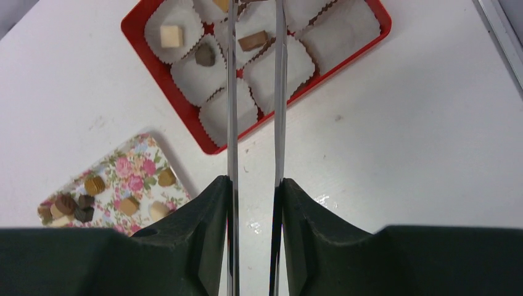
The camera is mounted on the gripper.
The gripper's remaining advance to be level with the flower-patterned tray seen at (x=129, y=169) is 16.7 cm.
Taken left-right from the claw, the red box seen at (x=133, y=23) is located 15.3 cm left.
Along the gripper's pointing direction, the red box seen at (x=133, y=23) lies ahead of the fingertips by 24.9 cm.
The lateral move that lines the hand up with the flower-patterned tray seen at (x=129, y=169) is 20.5 cm left.
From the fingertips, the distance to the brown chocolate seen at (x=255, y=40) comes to 23.4 cm.
